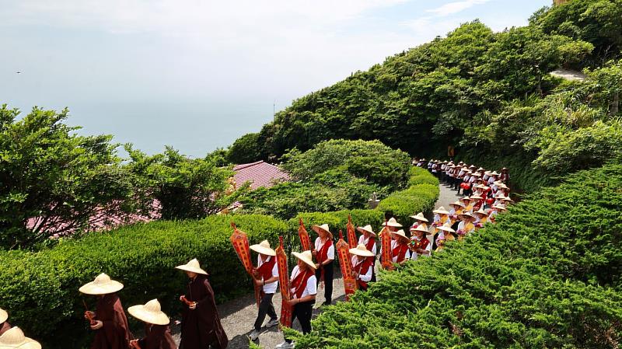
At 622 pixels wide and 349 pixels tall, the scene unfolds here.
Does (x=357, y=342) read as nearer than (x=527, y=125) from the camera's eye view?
Yes

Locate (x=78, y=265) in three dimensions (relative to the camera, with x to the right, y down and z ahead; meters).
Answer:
(-3.40, 1.33, 5.78)

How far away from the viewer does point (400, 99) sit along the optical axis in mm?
32750

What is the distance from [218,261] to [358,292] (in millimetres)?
3406

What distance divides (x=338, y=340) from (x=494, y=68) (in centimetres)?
2732

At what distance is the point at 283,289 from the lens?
642cm

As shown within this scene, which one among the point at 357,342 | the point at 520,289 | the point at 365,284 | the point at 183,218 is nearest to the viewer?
the point at 357,342

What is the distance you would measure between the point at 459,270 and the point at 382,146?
17476 mm

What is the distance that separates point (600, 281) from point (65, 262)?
7625 mm

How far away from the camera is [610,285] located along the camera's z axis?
215 inches

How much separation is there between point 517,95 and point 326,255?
22659 millimetres

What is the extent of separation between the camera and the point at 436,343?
375 centimetres

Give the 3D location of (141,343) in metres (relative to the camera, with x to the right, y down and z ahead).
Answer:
(-2.01, 2.00, 4.71)

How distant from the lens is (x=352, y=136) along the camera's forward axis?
35.1 metres

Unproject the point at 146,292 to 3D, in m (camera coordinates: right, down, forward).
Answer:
(-2.74, 1.97, 6.59)

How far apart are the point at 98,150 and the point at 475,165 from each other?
2199 cm

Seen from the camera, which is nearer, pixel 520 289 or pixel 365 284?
pixel 520 289

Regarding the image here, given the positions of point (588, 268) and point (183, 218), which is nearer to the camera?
point (588, 268)

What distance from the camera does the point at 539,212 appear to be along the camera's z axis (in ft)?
24.2

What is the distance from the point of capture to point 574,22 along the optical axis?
30.2 meters

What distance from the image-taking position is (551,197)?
337 inches

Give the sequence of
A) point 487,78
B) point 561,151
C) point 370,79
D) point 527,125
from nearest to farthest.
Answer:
point 561,151 < point 527,125 < point 487,78 < point 370,79

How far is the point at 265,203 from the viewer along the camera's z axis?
39.9ft
